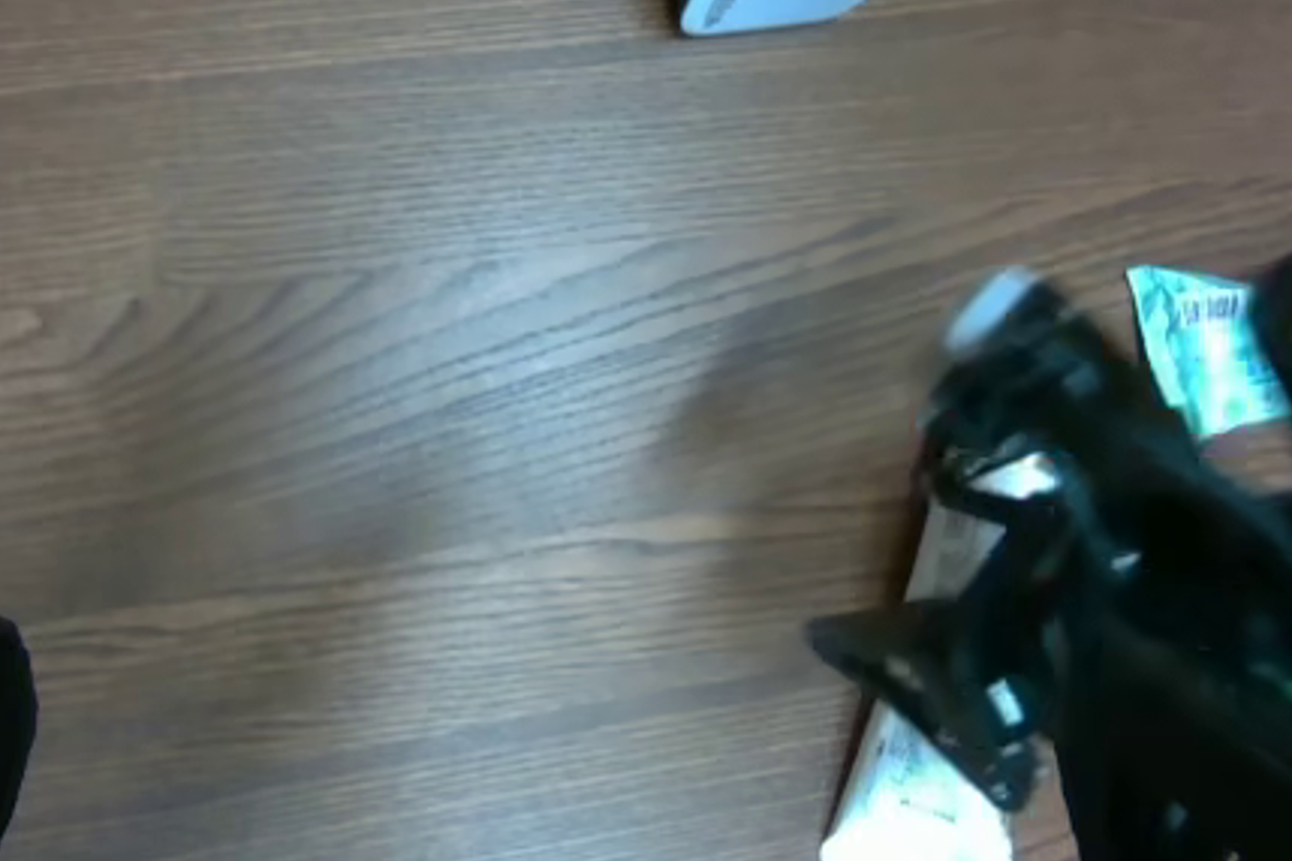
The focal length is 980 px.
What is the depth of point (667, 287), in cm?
43.1
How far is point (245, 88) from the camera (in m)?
0.410
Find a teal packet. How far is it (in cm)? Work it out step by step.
Position in the image: (1218, 380)
Endpoints: (1181, 271), (1232, 429)
Apparent size = √((1232 − 1181)² + (429 − 271)²) = 166 px
True size ≈ 8.0 cm
Depth = focal length × true size / apparent size = 980 × 8.0 / 166 = 47.2 cm
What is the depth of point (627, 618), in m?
0.415
